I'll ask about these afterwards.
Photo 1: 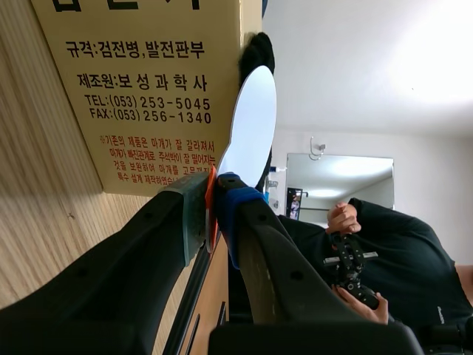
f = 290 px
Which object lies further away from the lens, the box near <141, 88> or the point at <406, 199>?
the point at <406, 199>
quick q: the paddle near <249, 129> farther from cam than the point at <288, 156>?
no
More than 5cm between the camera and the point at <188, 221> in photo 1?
yes
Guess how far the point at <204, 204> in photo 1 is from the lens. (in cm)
~11.4cm
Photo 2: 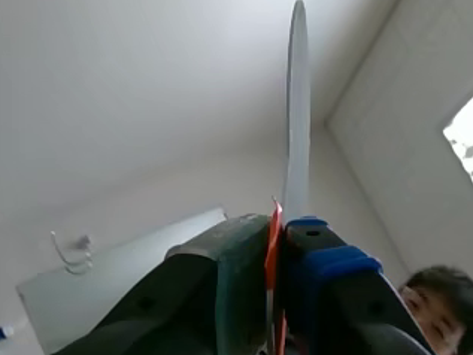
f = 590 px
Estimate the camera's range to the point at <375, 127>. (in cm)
~228.7cm
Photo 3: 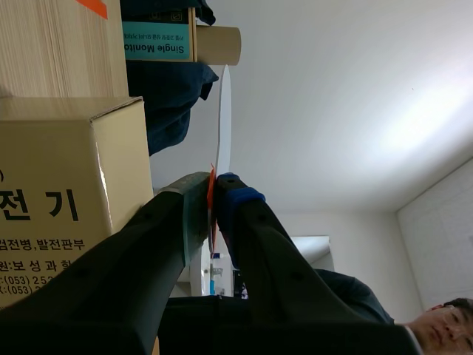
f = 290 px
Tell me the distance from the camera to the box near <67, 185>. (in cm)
~16.1cm
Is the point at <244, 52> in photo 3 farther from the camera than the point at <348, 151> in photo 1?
no
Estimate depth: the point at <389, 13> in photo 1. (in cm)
~115.8cm
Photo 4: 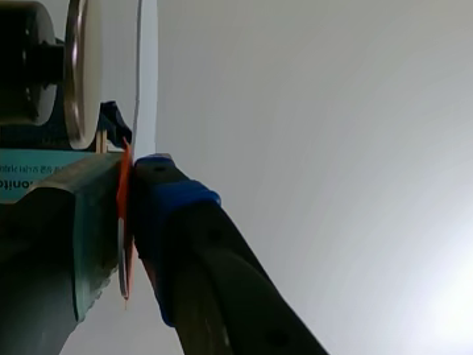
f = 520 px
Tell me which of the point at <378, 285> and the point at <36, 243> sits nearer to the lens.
the point at <36, 243>
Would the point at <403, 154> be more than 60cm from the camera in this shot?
yes
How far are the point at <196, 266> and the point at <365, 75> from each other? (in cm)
~108.5cm
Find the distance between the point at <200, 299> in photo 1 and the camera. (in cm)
~48.1cm
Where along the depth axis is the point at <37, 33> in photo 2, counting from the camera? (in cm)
~146.8cm
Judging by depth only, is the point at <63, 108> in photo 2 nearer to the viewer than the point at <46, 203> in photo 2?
yes
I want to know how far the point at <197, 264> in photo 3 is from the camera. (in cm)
~206.4cm
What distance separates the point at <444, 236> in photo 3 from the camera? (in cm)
~190.7cm
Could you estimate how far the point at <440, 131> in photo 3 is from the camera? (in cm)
~147.1cm
